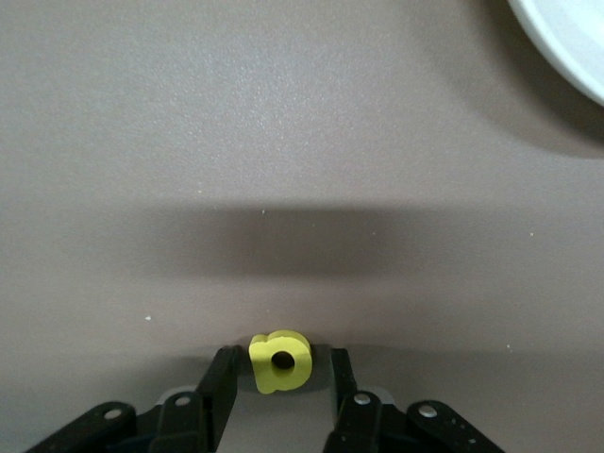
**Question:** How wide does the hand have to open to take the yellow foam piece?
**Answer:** about 0.024 m

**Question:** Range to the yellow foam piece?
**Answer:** about 0.153 m

